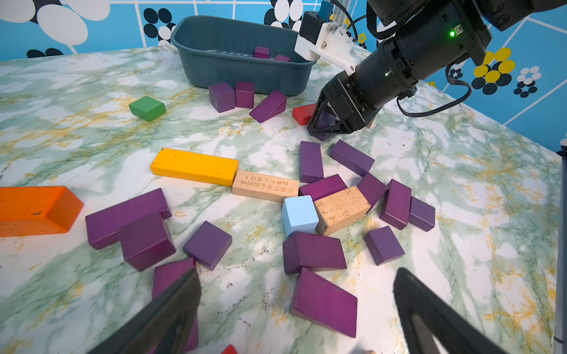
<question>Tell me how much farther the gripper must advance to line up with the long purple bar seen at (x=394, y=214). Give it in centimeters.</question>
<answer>12.5 cm</answer>
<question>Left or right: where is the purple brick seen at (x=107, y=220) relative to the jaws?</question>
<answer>Left</answer>
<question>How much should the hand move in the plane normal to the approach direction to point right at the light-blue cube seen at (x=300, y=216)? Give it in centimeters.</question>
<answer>0.7 cm to the right, 4.3 cm down</answer>
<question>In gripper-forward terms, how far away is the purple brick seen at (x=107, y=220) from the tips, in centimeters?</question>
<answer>7.5 cm</answer>
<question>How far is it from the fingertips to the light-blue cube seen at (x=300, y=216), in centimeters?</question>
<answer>10.1 cm</answer>
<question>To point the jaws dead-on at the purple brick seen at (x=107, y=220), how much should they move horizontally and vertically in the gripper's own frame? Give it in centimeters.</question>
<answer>16.6 cm to the left, 3.2 cm down</answer>
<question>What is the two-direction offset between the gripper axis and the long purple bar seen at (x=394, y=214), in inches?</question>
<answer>4.8 in to the right, 2.7 in down</answer>
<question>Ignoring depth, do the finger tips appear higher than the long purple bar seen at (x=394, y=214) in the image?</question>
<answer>No</answer>
